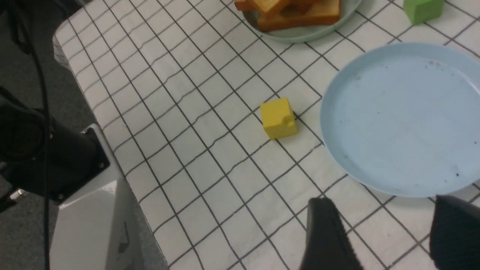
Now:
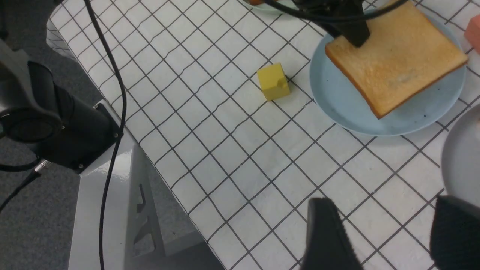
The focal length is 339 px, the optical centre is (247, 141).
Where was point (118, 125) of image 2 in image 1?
[106, 153]
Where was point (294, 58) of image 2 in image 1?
[304, 93]
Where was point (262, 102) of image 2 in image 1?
[264, 141]
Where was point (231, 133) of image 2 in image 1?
[226, 174]
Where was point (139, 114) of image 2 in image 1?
[130, 143]
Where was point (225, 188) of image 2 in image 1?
[213, 240]
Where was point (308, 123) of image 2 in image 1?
[315, 171]
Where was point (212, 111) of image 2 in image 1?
[208, 147]
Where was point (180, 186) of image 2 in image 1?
[163, 231]
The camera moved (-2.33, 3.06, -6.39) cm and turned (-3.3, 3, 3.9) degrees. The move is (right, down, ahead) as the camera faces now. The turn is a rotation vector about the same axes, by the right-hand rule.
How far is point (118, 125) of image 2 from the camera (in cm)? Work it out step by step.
Same point in image 1: (106, 153)
Lens distortion: small
Corrected for the turn = (106, 153) rotated by (3.3, -3, -3.9) degrees = (85, 144)
Parallax in x = 85 - 118 = -33 px
Pixels from centre = 85 - 247 = -162 px
Depth = (focal length × move right - pixels from centre × move ahead) / parallax = (339 × (-2.33) - (-162) × (-6.39)) / (-33) = (-789.87 - 1035.18) / (-33) = -1825.05 / (-33) = 55.3 cm
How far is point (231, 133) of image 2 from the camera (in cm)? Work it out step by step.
Same point in image 1: (226, 174)
Lens distortion: small
Corrected for the turn = (226, 174) rotated by (3.3, -3, -3.9) degrees = (210, 156)
Parallax in y = 156 - 133 = 23 px
Pixels from centre = 156 - 141 = 15 px
Depth = (focal length × move down - pixels from centre × move ahead) / parallax = (339 × 3.06 - 15 × (-6.39)) / 23 = (1037.34 - (-95.85)) / 23 = 1133.19 / 23 = 49.3 cm
